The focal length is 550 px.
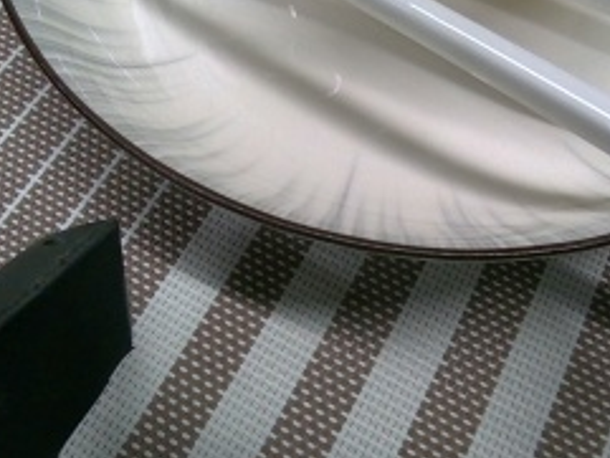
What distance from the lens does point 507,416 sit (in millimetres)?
103

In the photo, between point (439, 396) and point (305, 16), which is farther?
point (305, 16)

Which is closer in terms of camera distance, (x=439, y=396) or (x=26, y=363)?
(x=26, y=363)

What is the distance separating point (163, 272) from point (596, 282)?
89 mm

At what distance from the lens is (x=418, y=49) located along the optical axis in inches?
4.82

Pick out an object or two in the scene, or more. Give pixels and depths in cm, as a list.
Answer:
- plate (249,120): 11.5 cm
- placemat (312,385): 10.7 cm

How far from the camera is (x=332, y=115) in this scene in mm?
117

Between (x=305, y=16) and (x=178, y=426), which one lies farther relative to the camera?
(x=305, y=16)

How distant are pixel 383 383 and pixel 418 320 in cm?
1.4

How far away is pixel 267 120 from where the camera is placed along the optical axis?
0.116 m

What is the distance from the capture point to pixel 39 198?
0.121 meters

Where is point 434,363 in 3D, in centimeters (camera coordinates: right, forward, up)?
(2.5, 10.7, -2.6)

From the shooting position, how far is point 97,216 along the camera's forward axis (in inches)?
4.71

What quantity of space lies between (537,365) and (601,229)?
34 millimetres

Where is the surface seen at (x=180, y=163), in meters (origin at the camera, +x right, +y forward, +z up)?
(-0.020, 0.092, 0.011)

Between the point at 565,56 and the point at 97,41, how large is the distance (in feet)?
0.333

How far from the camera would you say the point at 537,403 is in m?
0.104

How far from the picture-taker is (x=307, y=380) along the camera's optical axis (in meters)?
0.107
